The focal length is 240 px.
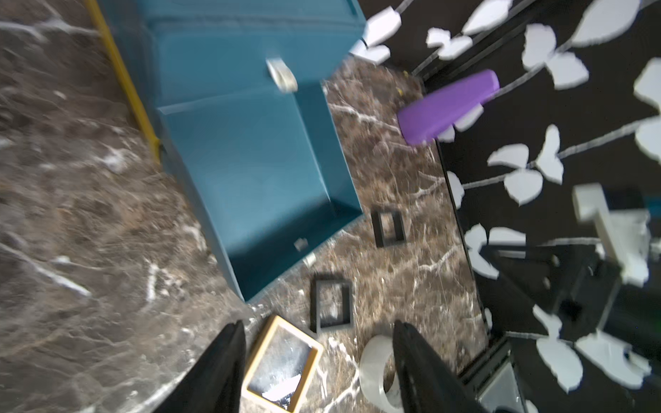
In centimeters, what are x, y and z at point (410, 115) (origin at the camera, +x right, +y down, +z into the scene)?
(19.3, -20.9, 58.0)

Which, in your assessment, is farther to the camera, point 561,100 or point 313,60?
point 561,100

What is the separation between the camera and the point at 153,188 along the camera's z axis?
291 mm

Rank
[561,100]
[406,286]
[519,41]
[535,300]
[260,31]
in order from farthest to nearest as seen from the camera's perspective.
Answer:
[519,41], [561,100], [406,286], [535,300], [260,31]

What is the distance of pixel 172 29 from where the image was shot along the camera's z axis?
0.13 meters

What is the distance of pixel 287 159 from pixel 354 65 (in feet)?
1.18

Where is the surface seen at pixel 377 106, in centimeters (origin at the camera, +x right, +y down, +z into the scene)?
(11.1, -22.7, 57.3)

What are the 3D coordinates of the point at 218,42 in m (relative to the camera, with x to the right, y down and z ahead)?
(-0.073, -0.100, 0.151)

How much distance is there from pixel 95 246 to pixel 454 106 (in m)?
0.63

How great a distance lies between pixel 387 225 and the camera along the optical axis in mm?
510

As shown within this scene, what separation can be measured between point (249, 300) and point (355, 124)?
405 mm

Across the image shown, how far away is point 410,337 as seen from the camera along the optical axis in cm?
8.3

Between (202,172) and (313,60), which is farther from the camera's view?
(202,172)

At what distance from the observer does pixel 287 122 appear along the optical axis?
1.075 feet

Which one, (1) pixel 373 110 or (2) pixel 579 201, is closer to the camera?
(2) pixel 579 201

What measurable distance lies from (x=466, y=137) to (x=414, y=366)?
765 millimetres

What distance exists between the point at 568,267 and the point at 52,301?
0.47 m

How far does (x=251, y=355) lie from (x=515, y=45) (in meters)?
0.82

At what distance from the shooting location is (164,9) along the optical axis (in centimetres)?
12.4

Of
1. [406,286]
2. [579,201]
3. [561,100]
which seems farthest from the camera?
[561,100]

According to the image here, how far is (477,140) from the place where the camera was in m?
0.68

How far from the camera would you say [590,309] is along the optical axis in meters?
0.21

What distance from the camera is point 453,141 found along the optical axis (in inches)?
28.95
